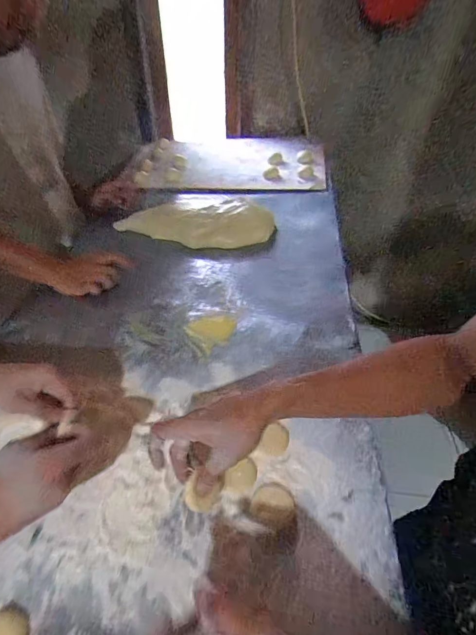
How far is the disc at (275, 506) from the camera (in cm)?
40.5
